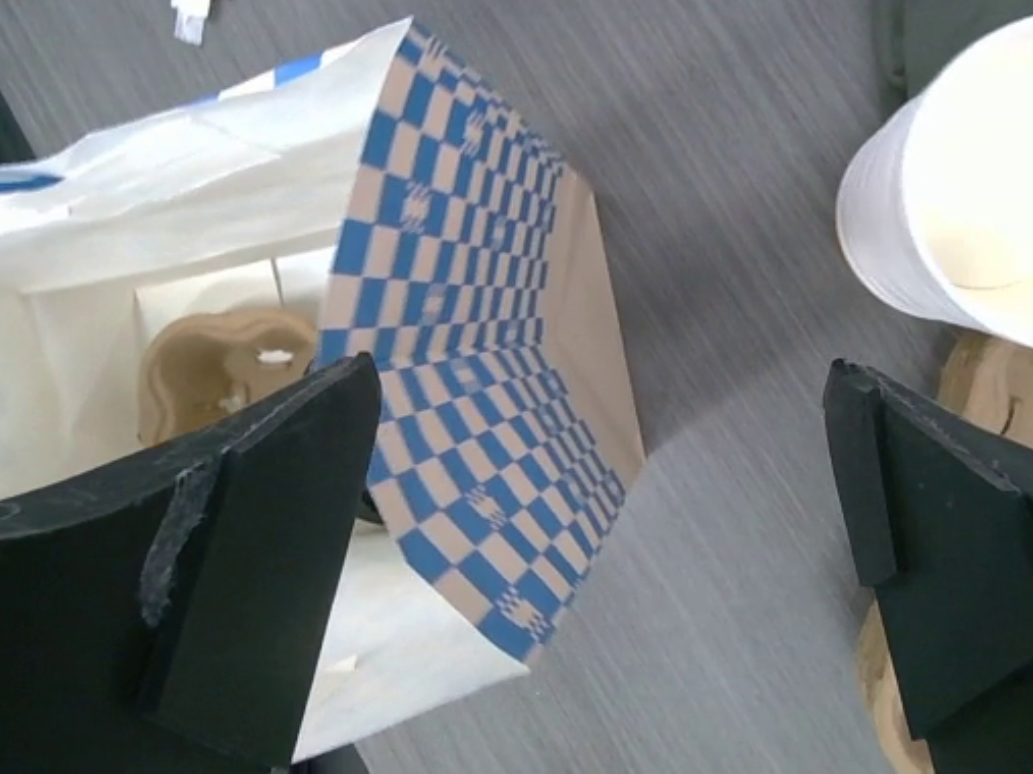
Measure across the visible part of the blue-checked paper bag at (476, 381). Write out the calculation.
True size: about 13.1 cm
Endpoints: (409, 32), (530, 656)
Size in pixels = sqrt((530 - 409)^2 + (656 - 32)^2) = 636 px
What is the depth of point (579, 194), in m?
0.39
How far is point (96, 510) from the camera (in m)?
0.07
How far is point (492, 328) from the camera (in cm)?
27.1
